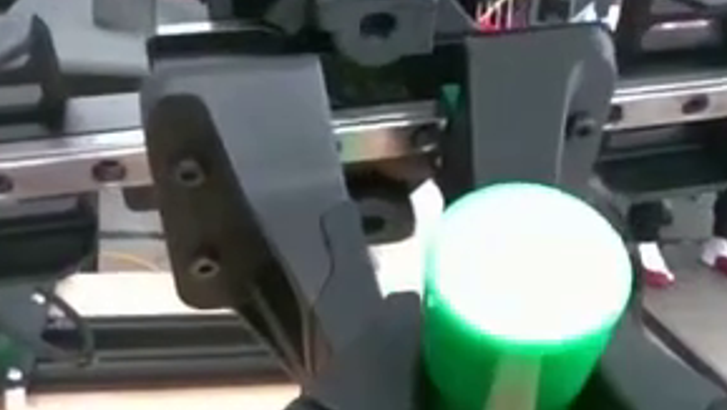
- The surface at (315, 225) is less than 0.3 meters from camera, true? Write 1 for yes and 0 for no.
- 1
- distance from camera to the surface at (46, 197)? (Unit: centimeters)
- Looks like 17.6 centimeters.
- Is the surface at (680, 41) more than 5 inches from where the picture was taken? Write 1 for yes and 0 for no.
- 1
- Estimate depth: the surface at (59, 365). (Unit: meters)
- It's about 0.578 meters away.
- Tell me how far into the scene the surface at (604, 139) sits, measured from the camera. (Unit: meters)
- It's 0.196 meters away.
